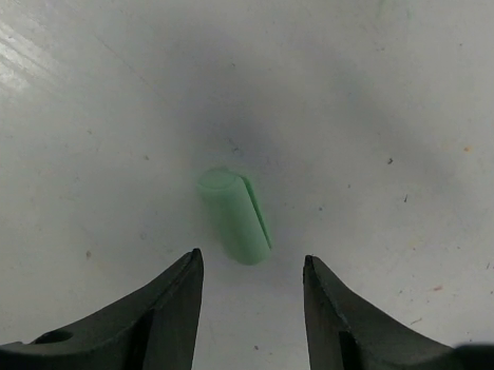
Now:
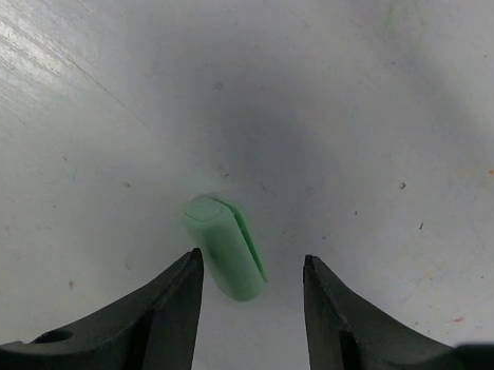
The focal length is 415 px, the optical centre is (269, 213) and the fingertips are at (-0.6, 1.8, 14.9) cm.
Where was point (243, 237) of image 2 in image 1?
[252, 205]
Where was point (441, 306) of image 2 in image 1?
[423, 275]
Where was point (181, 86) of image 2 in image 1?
[198, 66]
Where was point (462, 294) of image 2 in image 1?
[441, 264]
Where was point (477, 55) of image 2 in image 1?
[454, 43]
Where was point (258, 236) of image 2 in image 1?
[264, 206]
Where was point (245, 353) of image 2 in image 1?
[247, 321]
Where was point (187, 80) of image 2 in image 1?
[204, 60]
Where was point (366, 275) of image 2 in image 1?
[358, 245]
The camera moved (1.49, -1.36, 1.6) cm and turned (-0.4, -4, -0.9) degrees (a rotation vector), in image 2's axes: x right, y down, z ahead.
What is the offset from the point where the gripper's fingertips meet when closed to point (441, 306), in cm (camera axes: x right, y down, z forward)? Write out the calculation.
In image 1: (423, 275)
Lens distortion: small
Corrected for the turn = (423, 275) rotated by (0.4, 4, 0.9) degrees = (456, 277)
Shift in y = 277 - 306 = -29 px
Pixels from centre = 277 - 213 = 64 px
Depth = (focal length * move down - pixels from centre * move ahead) / shift = (415 * (-1.36) - 64 * 1.6) / (-29) = (-564.4 - 102.4) / (-29) = -666.8 / (-29) = 23.0 cm
Right of the camera = (x - centre x) * depth / focal length = (441 - 269) * 23.0 / 415 = 9.5 cm
Down from the camera = (y - centre y) * depth / focal length = (306 - 213) * 23.0 / 415 = 5.2 cm
Offset = (right, down, depth) - fingertips = (9.5, 5.2, 23.0) - (-0.6, 1.8, 14.9) = (10.1, 3.4, 8.1) cm
Between the fingers? no
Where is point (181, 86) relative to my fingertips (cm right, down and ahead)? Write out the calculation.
In image 1: (198, 66)
Lens distortion: small
Corrected for the turn = (198, 66) rotated by (0.4, 4, 0.9) degrees = (230, 63)
Shift in x = 230 - 181 = 49 px
Pixels from centre = 230 - 269 = -39 px
Depth = (focal length * move right - pixels from centre * move ahead) / shift = (415 * 1.49 - (-39) * 1.6) / 49 = (618.35 - (-62.4)) / 49 = 680.75 / 49 = 13.9 cm
Right of the camera = (x - centre x) * depth / focal length = (181 - 269) * 13.9 / 415 = -2.9 cm
Down from the camera = (y - centre y) * depth / focal length = (86 - 213) * 13.9 / 415 = -4.3 cm
Offset = (right, down, depth) - fingertips = (-2.9, -4.3, 13.9) - (-0.6, 1.8, 14.9) = (-2.3, -6.1, -1.0) cm
Between the fingers? no
